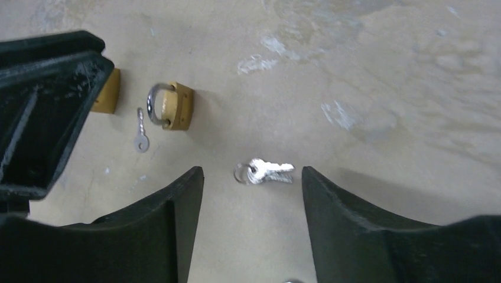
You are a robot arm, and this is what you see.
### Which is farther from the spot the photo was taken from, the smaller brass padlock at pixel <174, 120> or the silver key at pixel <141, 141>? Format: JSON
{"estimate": "silver key"}

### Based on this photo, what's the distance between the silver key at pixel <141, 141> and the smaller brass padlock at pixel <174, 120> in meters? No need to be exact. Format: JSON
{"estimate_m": 0.07}

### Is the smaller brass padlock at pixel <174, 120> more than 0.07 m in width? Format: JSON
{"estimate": false}

